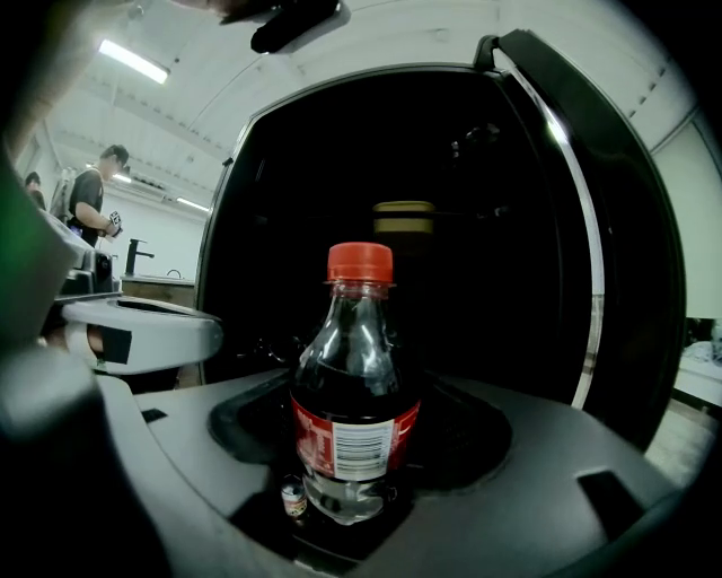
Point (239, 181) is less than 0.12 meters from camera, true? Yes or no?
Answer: no
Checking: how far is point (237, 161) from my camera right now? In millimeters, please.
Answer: 175 millimeters
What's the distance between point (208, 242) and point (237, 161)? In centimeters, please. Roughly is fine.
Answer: 12 centimeters
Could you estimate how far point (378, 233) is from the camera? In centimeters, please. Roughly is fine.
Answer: 27 centimeters
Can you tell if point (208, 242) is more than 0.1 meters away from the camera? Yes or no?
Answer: yes
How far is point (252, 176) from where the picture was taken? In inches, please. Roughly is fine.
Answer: 8 inches
